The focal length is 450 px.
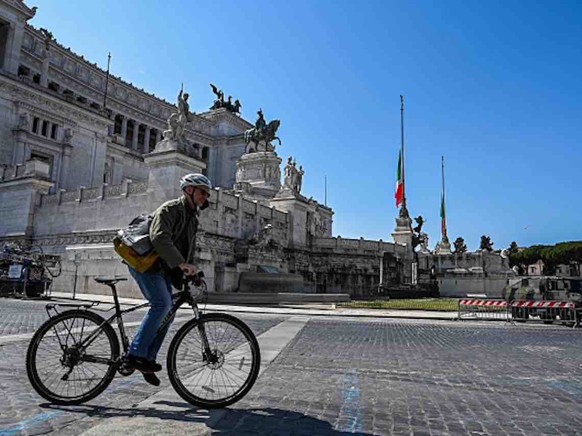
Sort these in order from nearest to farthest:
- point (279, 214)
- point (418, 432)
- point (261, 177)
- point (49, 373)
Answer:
1. point (418, 432)
2. point (49, 373)
3. point (279, 214)
4. point (261, 177)

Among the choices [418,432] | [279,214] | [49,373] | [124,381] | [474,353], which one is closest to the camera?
[418,432]

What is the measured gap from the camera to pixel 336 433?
3.38 m

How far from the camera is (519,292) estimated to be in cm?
1730

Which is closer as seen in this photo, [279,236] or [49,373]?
[49,373]

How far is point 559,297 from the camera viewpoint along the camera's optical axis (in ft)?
52.5

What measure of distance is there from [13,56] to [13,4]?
19.2 ft

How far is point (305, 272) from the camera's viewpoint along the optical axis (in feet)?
114

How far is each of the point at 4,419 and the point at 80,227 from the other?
2732 cm

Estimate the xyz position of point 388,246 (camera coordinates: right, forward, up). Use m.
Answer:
(8.18, 38.00, -2.37)

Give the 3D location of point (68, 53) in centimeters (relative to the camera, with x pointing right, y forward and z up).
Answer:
(-3213, 6656, 2378)

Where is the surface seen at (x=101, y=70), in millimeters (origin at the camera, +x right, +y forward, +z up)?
(-29286, 71051, 22813)

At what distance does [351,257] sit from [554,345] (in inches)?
1055

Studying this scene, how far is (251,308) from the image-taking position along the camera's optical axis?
18779mm

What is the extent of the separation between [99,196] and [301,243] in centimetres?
1445

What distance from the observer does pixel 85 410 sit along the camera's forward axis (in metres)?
3.88

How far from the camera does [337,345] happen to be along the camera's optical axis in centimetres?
860

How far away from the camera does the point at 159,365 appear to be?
401 centimetres

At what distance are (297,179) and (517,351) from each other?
28349 mm

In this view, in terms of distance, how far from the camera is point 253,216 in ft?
98.1

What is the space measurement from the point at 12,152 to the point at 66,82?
26492 millimetres

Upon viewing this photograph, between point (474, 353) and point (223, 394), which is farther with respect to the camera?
point (474, 353)

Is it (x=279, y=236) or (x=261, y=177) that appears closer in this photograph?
(x=279, y=236)
